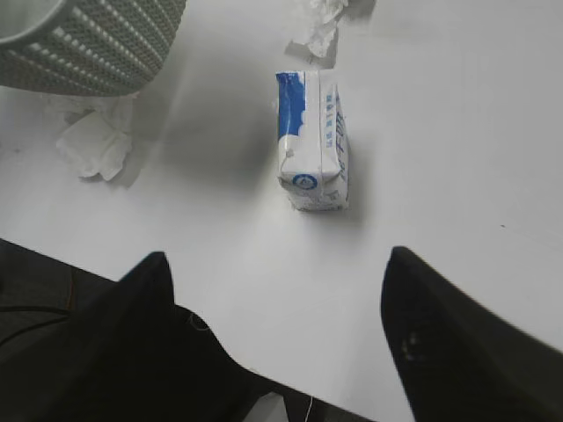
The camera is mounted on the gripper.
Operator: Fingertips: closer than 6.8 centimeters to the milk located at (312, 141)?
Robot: No
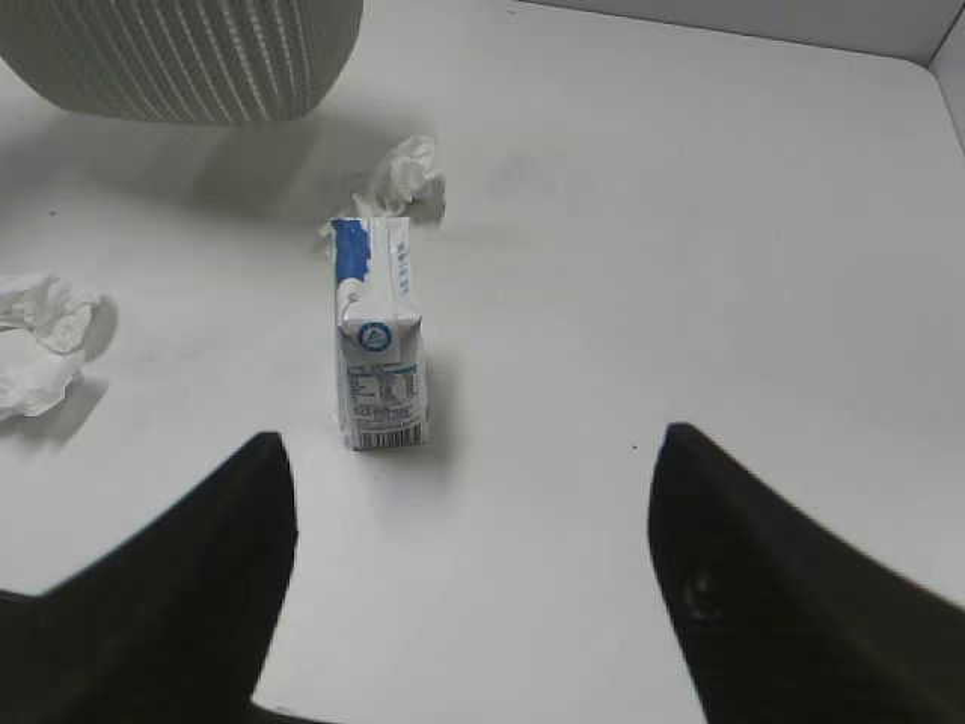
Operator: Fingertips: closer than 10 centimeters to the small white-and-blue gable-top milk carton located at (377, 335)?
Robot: No
